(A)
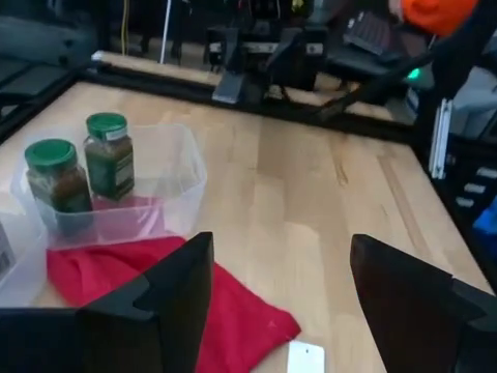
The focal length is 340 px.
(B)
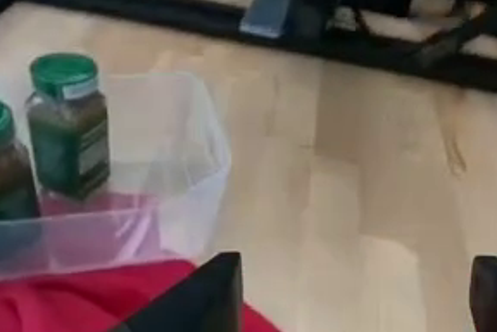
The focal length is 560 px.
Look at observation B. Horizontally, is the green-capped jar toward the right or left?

left

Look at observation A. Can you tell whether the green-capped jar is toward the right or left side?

left

